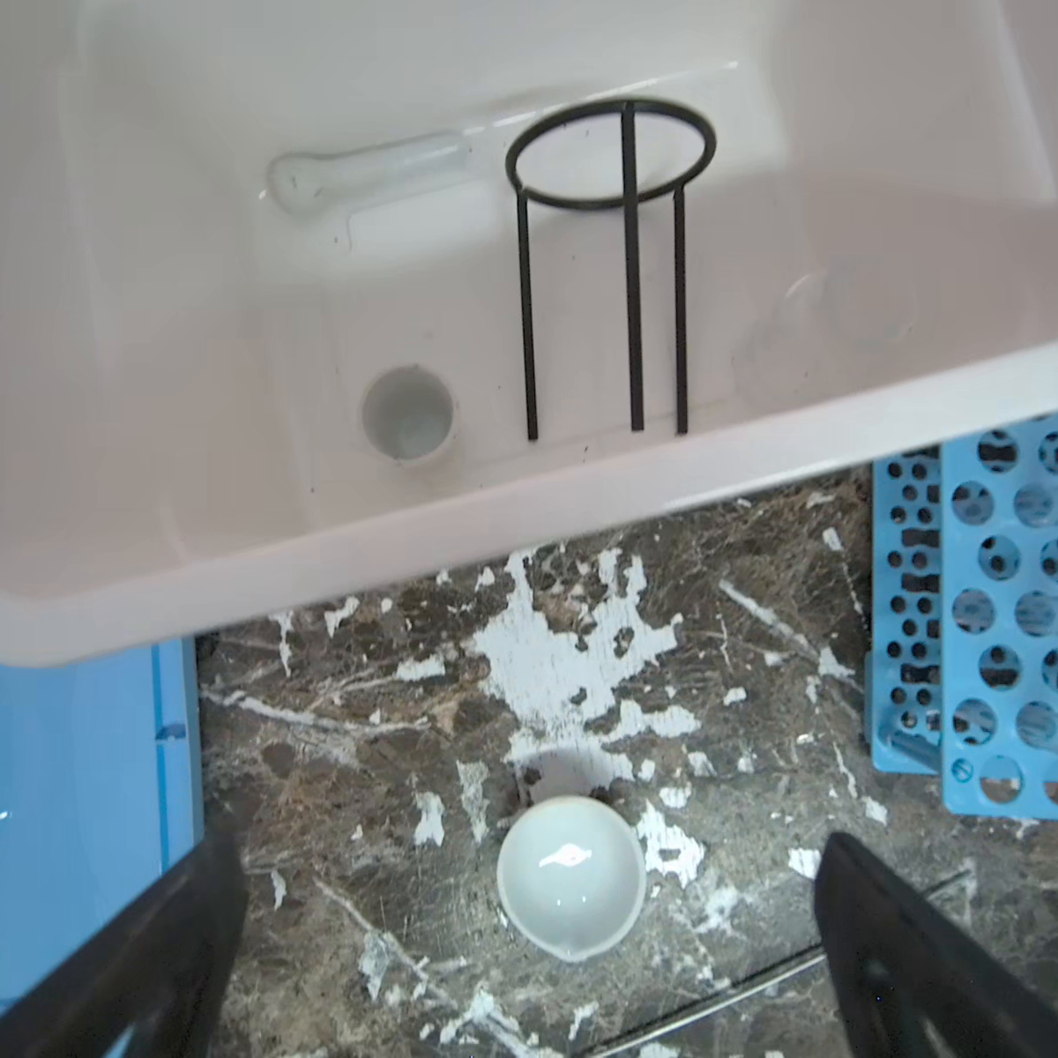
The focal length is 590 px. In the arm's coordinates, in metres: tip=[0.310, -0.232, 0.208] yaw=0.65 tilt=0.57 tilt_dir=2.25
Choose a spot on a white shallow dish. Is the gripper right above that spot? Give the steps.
White shallow dish: at (570, 880)
Spot straight below the gripper: (527, 685)
Error right in the image: about 0.020 m
Error up in the image: about -0.079 m
Image right, in the arm's axes = (cos(yaw), sin(yaw)) = (cos(0.65), sin(0.65)) = (0.796, 0.605)
Image up, in the arm's axes = (-sin(yaw), cos(yaw)) = (-0.605, 0.796)
Move = error right * image right + error up * image up = 0.020 * (0.796, 0.605) + (-0.079) * (-0.605, 0.796) = (0.064, -0.051) m
New position = tip + move = (0.310, -0.232) + (0.064, -0.051) = (0.374, -0.283) m
Length of the move = sqrt(0.064^2 + (-0.051)^2) = 0.082 m
Lined up (within 0.02 m)? 0.082 >= 0.02, so no
